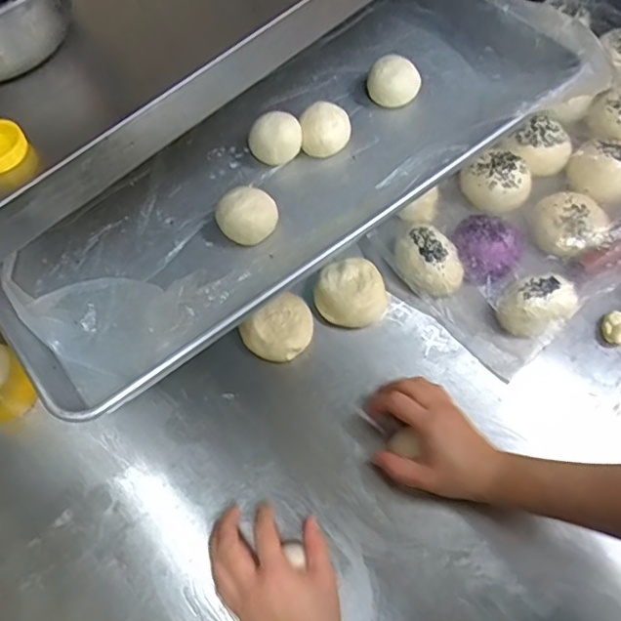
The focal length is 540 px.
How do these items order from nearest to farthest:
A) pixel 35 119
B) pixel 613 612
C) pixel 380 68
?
pixel 35 119
pixel 613 612
pixel 380 68

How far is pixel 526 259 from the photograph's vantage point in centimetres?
60.0

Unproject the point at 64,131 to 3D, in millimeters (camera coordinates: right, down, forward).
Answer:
(-201, -147, 445)

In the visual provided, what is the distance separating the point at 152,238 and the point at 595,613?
1.742ft

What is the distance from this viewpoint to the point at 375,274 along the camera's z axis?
0.630 meters

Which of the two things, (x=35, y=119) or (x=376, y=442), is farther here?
(x=376, y=442)

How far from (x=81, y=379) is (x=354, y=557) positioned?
0.966 ft

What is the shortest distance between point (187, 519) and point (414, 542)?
21.8cm

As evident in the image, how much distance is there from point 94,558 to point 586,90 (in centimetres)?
66.2

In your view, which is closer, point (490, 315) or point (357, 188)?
point (357, 188)

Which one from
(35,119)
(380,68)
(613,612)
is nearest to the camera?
(35,119)

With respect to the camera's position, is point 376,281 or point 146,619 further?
point 376,281

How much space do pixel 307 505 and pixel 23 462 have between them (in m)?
0.299

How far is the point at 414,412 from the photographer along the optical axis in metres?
0.511

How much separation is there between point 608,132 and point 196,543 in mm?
708

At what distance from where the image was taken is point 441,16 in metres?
0.647

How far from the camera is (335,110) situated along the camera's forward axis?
1.794ft

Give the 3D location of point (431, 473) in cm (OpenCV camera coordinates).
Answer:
(11.0, 14.8, 49.6)

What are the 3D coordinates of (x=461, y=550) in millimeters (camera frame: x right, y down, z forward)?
(140, 223, 505)

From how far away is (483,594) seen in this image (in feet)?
1.596

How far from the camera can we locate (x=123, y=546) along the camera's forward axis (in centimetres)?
52.0

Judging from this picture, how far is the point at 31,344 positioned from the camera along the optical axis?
1.467 ft

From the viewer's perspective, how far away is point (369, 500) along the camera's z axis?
0.531 m
